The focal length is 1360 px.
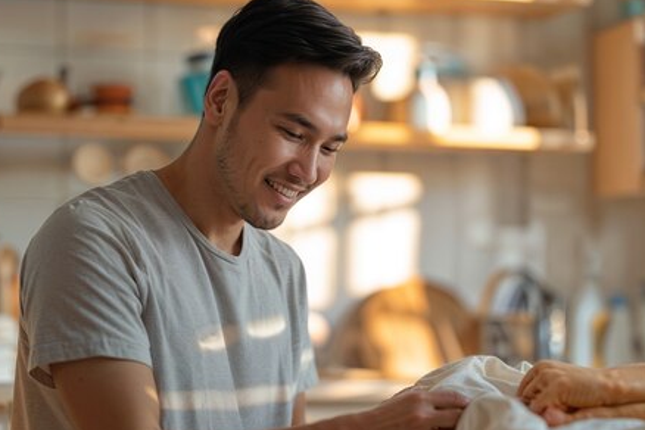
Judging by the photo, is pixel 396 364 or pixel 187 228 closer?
pixel 187 228

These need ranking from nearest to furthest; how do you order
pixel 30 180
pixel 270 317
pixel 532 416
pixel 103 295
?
pixel 532 416, pixel 103 295, pixel 270 317, pixel 30 180

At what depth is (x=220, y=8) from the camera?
389 cm

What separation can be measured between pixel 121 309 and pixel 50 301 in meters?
0.08

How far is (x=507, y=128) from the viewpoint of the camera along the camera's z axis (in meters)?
3.85

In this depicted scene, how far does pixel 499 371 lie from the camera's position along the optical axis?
61.5 inches

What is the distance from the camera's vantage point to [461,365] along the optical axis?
155 centimetres

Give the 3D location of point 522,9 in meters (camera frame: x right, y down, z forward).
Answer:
(0.58, -0.60, 4.00)

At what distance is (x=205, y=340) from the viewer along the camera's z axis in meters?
1.69

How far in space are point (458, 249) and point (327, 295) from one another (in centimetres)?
43

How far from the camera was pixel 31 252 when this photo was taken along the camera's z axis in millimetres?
1576

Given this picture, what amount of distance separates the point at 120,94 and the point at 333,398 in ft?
3.35

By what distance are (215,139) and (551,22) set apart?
259 cm

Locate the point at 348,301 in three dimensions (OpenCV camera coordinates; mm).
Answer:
(74, 249, 3935)

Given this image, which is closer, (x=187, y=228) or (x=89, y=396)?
(x=89, y=396)

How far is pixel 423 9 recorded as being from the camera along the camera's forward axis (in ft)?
13.1

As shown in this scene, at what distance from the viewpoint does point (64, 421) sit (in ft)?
5.32

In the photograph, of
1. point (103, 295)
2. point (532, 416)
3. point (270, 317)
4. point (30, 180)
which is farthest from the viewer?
point (30, 180)

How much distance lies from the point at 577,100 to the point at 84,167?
4.59ft

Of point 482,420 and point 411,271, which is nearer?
point 482,420

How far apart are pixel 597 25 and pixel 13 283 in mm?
1906

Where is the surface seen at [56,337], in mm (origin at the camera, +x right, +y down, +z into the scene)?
(-287, 133, 1473)

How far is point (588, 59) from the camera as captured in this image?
13.7 feet
